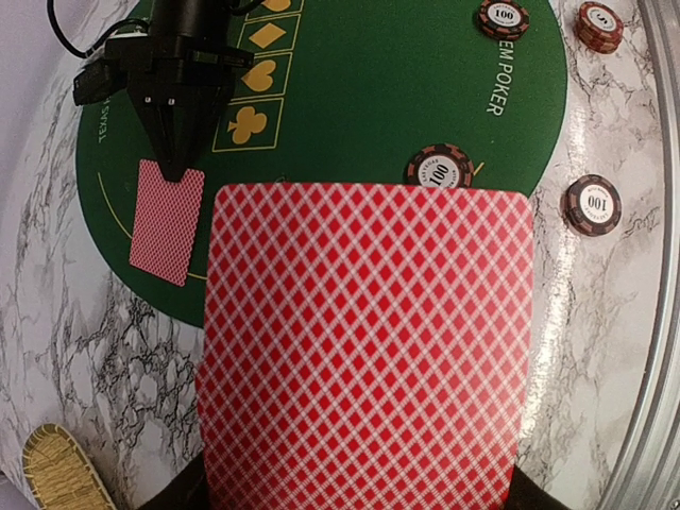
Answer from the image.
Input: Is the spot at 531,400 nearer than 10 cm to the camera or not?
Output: nope
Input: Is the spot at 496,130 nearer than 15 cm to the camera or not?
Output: nope
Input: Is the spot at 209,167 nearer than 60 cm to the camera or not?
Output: yep
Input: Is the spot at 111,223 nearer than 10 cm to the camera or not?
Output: nope
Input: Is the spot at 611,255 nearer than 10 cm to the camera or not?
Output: nope
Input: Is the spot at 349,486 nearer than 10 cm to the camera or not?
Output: yep
